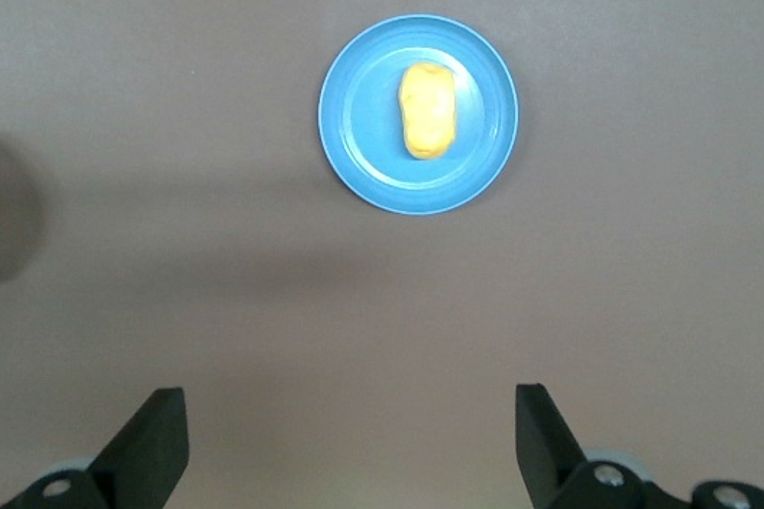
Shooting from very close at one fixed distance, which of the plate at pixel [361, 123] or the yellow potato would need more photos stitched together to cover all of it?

the plate

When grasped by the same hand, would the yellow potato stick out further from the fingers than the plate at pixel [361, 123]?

no

